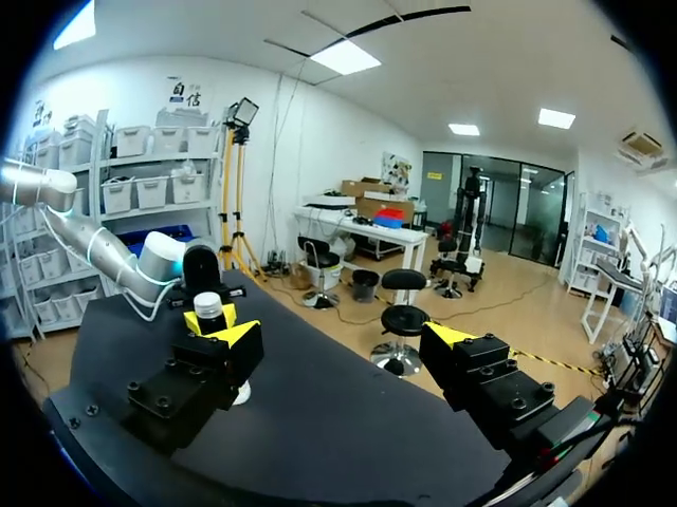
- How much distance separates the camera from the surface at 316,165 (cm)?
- Approx. 294 cm
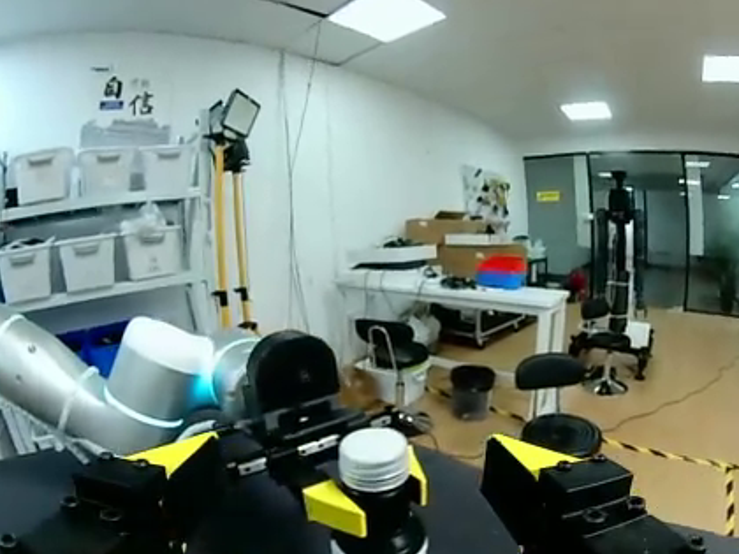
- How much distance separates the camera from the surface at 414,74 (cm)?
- Approx. 316 cm
